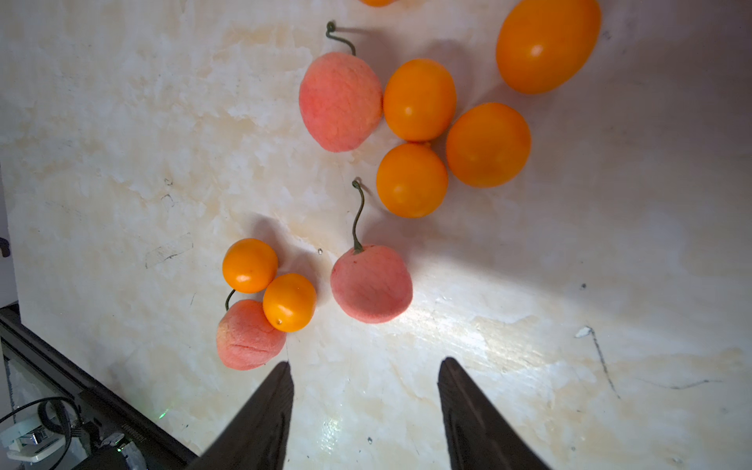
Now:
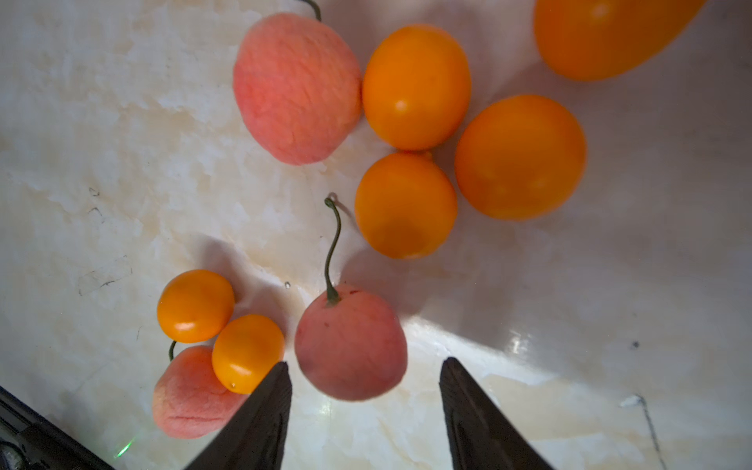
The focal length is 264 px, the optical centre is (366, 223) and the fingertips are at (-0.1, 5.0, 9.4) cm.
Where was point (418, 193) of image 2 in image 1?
[419, 169]
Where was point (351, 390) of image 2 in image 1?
[372, 305]
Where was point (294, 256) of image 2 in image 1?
[326, 228]
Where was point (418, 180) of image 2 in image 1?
[419, 160]
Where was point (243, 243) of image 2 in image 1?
[286, 218]
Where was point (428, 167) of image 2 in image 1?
[427, 153]
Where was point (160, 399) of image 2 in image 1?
[224, 331]
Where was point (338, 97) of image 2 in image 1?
[368, 104]
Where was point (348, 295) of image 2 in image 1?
[370, 247]
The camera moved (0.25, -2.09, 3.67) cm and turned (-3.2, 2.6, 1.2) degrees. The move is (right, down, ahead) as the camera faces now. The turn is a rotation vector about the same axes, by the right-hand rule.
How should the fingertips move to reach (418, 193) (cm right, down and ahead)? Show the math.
Same point in image 1: (419, 169)
Lens distortion: small, but non-square pixels can throw off triangulation
Depth ≈ 7.6 cm
Right of the camera = (x − centre x) × depth ÷ focal length = (418 − 366) × 7.6 ÷ 264 = 1.5 cm
Down from the camera = (y − centre y) × depth ÷ focal length = (193 − 223) × 7.6 ÷ 264 = -0.9 cm
From the fingertips = (right, down, depth) − fingertips = (1.5, -0.9, 7.6) − (-0.1, 5.0, 9.4) = (1.6, -5.9, -1.8) cm
Would the fingertips close on that exact spot? no
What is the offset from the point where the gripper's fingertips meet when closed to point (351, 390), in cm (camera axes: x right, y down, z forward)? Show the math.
Same point in image 1: (372, 305)
Lens distortion: small
With the camera's turn undone = (372, 305) rotated by (3.2, -2.6, -1.2) degrees = (362, 289)
Shift in y = 289 − 390 = -101 px
Pixels from centre = 289 − 223 = 66 px
Depth = (focal length × move down − pixels from centre × move ahead) ÷ shift = (264 × (-2.09) − 66 × 3.67) ÷ (-101) = (-551.76 − 242.22) ÷ (-101) = -793.98 ÷ (-101) = 7.9 cm
Right of the camera ≈ -0.4 cm
Down from the camera ≈ 4.7 cm
From the fingertips = (right, down, depth) − fingertips = (-0.4, 4.7, 7.9) − (-0.1, 5.0, 9.4) = (-0.3, -0.3, -1.5) cm
Would the fingertips close on that exact spot? maybe
